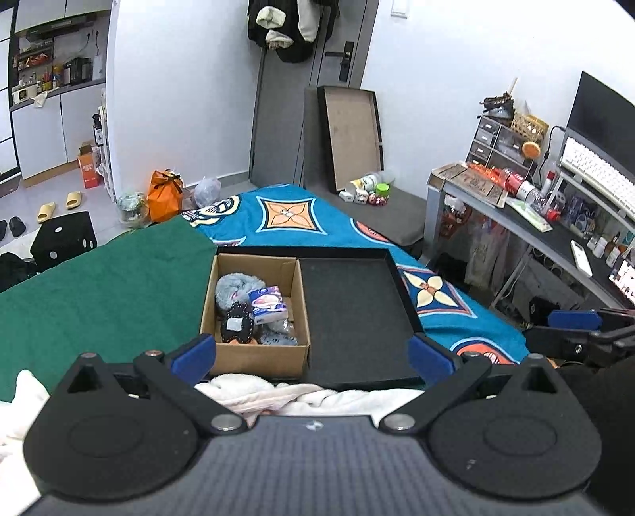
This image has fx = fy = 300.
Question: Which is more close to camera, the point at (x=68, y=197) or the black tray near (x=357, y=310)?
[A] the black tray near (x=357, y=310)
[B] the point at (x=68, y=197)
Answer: A

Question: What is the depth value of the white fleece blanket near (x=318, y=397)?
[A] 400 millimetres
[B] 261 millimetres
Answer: A

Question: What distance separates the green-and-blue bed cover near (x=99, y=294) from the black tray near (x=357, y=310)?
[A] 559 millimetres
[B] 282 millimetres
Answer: A

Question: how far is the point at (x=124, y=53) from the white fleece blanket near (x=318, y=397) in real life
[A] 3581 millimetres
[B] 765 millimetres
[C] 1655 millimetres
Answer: C

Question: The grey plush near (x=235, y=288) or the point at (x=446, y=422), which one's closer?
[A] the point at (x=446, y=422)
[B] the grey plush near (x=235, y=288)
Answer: A

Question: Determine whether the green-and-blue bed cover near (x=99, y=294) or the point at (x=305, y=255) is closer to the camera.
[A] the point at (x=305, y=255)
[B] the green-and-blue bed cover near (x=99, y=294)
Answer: B

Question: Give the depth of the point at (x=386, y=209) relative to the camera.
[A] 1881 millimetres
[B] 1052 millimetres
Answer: B

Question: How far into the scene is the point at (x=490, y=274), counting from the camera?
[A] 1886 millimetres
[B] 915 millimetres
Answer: B

